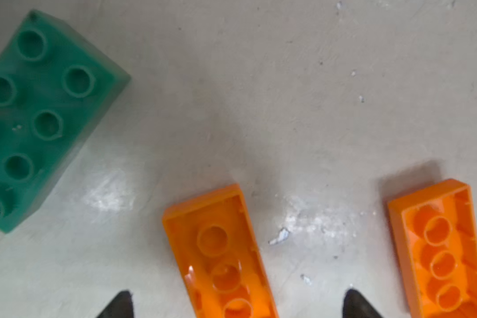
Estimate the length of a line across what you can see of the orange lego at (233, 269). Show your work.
Actual span ≈ 3.2 cm
Edges: (186, 287), (260, 260)
Span in pixels = √((260 - 186)² + (287 - 260)²) = 79 px
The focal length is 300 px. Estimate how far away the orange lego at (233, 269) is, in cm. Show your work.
Distance = focal length · actual span / span in pixels = 300 · 3.2 / 79 = 12.2 cm
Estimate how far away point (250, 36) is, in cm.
11.9
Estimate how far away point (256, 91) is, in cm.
12.2
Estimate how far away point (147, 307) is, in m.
0.13
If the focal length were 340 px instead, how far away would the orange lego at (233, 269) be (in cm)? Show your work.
Distance = focal length · actual span / span in pixels = 340 · 3.2 / 79 = 13.8 cm
